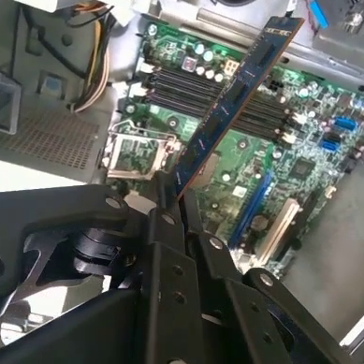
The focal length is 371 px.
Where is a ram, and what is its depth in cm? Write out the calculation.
Location: (232, 95)
Opposite edges: (174, 183), (288, 18)
Size in pixels = √((288 - 174)² + (183 - 18)²) = 201 px
Real size ≈ 7.3 cm
Depth = focal length · real size / size in pixels = 371 · 7.3 / 201 = 13.5 cm
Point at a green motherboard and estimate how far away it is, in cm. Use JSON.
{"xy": [309, 142], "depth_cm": 37.6}
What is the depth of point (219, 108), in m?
0.146
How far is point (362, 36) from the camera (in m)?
0.261
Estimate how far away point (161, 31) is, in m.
0.319
